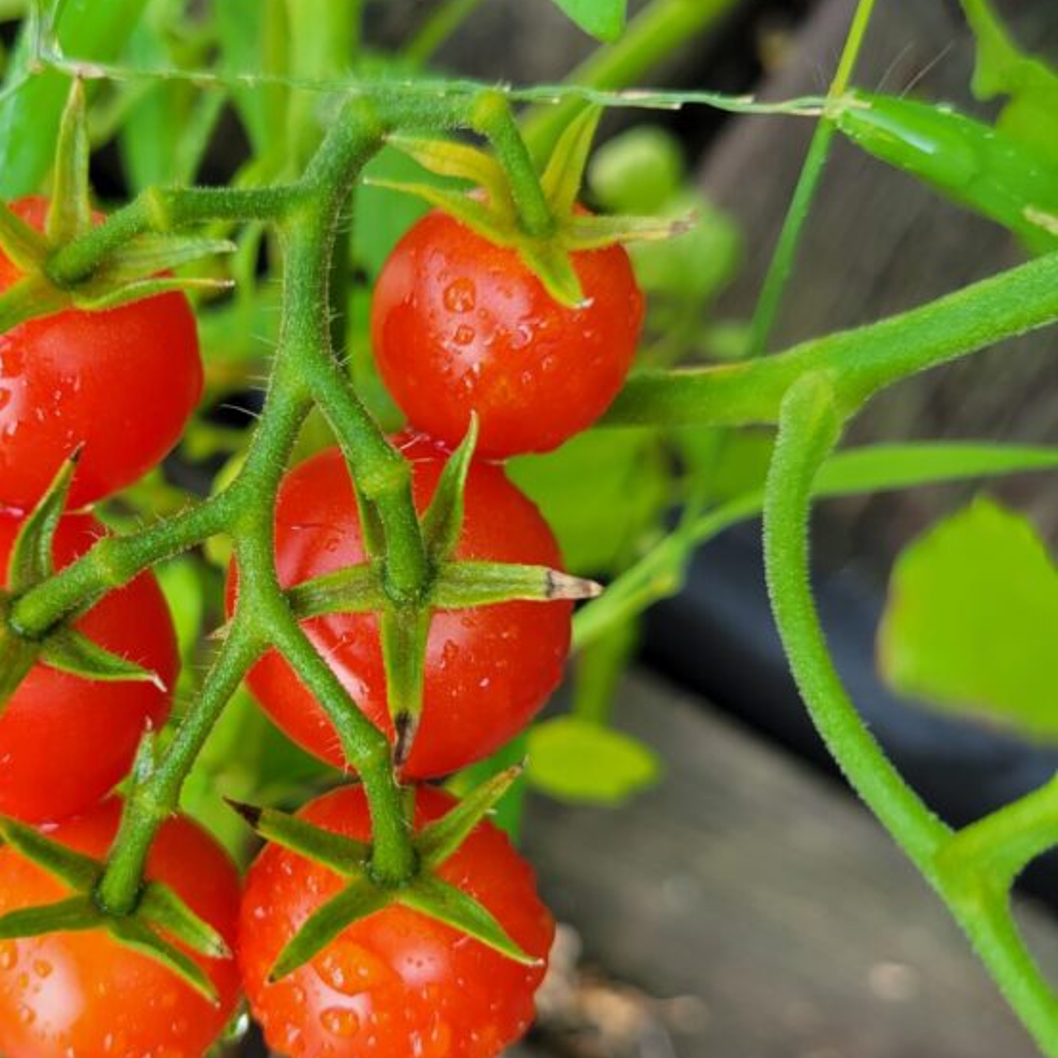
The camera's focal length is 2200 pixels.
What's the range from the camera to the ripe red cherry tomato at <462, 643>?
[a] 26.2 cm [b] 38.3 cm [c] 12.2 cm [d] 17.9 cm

[d] 17.9 cm

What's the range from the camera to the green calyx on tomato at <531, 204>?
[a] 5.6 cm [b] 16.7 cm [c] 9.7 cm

[b] 16.7 cm

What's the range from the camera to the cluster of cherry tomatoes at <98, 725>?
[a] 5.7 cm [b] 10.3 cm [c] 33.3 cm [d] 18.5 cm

[d] 18.5 cm

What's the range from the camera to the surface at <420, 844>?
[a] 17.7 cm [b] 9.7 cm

[a] 17.7 cm

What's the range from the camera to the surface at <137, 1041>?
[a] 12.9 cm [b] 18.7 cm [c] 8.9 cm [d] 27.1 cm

[b] 18.7 cm

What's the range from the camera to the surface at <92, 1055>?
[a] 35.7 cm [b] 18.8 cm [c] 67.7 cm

[b] 18.8 cm

